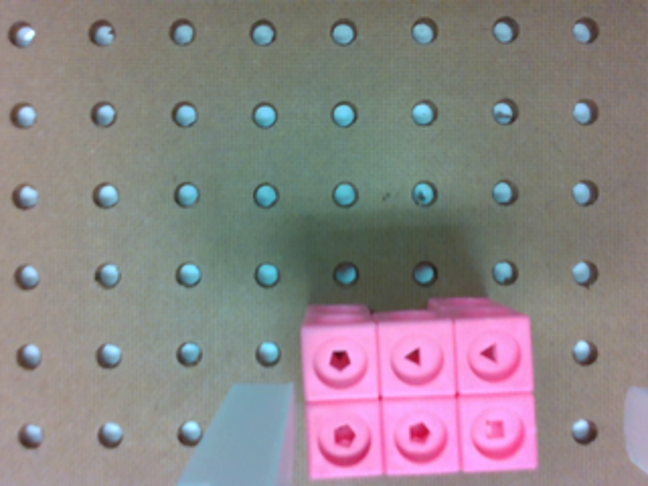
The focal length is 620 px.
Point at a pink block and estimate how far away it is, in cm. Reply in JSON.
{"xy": [499, 434], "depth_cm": 16.4}
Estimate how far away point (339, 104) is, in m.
0.197
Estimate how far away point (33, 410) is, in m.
0.200
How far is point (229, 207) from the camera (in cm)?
19.8
